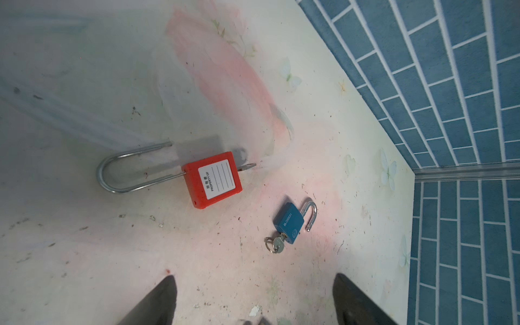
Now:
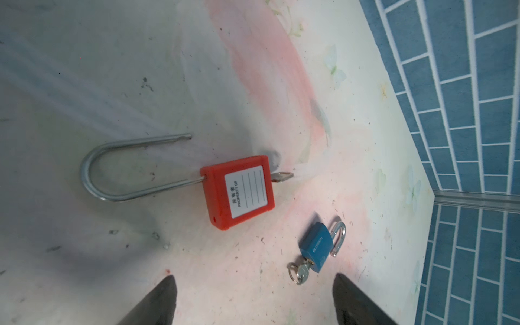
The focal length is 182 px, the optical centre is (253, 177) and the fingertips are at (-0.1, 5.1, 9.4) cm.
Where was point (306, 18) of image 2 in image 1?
[258, 41]
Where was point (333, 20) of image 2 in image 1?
[283, 37]
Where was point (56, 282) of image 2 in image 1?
[87, 251]
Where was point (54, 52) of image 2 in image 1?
[72, 99]
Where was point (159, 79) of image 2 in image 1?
[144, 106]
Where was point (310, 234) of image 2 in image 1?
[282, 213]
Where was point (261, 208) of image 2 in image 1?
[231, 191]
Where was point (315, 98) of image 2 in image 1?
[273, 102]
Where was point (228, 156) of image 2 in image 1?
[202, 155]
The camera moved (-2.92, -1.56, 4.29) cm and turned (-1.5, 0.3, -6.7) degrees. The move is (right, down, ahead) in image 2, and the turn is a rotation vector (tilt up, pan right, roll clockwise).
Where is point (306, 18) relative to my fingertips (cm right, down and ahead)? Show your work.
Match in image 1: (258, 41)
Lens distortion: small
With the camera's turn undone = (258, 41) rotated by (1.5, -0.3, 6.7) degrees = (274, 35)
Shift in x = 274 - 306 = -32 px
Pixels from centre = 274 - 253 = 21 px
Depth = (focal length * move right - pixels from centre * move ahead) / shift = (182 * (-2.92) - 21 * 4.29) / (-32) = (-531.44 - 90.09) / (-32) = -621.53 / (-32) = 19.4 cm
Right of the camera: about 5.8 cm
Down from the camera: about -15.8 cm
Offset = (right, down, depth) - fingertips = (5.8, -15.8, 19.4) - (-0.1, 5.1, 9.4) = (5.9, -20.9, 10.0) cm
If I closed now, would that point be between the fingertips? no
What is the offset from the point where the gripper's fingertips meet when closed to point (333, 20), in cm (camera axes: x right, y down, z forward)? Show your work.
Match in image 1: (283, 37)
Lens distortion: small
With the camera's turn undone = (283, 37) rotated by (1.5, -0.3, 6.7) degrees = (299, 34)
Shift in x = 299 - 333 = -34 px
Pixels from centre = 299 - 253 = 46 px
Depth = (focal length * move right - pixels from centre * move ahead) / shift = (182 * (-2.92) - 46 * 4.29) / (-34) = (-531.44 - 197.34) / (-34) = -728.78 / (-34) = 21.4 cm
Right of the camera: about 9.5 cm
Down from the camera: about -17.2 cm
Offset = (right, down, depth) - fingertips = (9.5, -17.2, 21.4) - (-0.1, 5.1, 9.4) = (9.6, -22.3, 12.0) cm
If I closed now, would that point be between the fingertips? no
